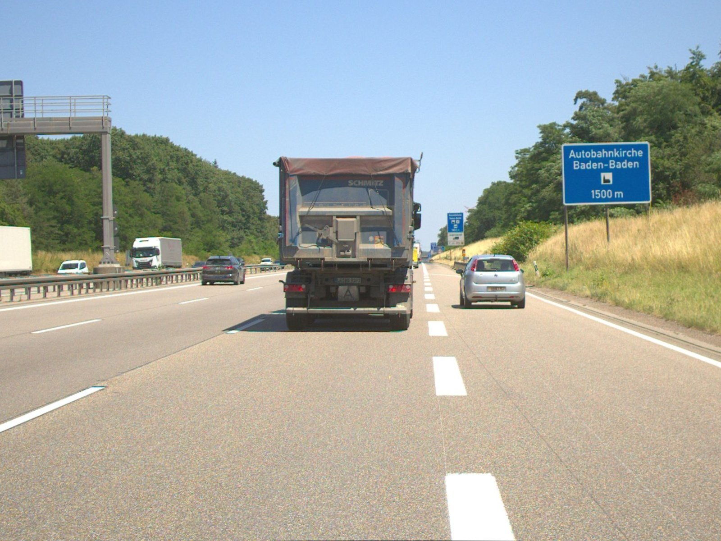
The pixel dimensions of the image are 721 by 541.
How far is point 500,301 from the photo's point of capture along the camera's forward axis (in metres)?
40.7

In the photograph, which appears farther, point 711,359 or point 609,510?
point 711,359

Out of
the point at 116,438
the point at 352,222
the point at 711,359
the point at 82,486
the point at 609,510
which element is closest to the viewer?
the point at 609,510

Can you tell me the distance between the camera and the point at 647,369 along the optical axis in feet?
66.9

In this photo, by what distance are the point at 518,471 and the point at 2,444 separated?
4.23 metres

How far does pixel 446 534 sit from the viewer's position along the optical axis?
8.30 metres

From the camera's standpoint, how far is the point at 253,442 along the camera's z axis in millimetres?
12291

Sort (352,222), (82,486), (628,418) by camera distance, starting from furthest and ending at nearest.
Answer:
(352,222)
(628,418)
(82,486)

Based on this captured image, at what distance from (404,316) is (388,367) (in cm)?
777

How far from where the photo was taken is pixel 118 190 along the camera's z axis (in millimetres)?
70570

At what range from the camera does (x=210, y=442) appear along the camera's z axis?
496 inches

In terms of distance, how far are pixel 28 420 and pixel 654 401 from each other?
6343mm

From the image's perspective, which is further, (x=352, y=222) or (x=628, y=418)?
(x=352, y=222)

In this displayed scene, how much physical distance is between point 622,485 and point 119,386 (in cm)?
875

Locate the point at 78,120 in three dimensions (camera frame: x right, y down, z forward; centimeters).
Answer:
(-1294, -682, 7103)

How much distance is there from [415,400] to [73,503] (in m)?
7.07

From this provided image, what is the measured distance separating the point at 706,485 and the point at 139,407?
676cm

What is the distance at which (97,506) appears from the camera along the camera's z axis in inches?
363

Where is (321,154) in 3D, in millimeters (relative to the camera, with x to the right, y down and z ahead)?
(-707, -2092, 28098)

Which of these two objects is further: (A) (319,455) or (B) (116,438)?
(B) (116,438)

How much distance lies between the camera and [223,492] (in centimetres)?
999

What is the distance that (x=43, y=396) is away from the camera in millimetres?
16514

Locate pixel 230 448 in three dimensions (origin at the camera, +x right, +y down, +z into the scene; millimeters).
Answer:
(-1008, 1375, 12024)
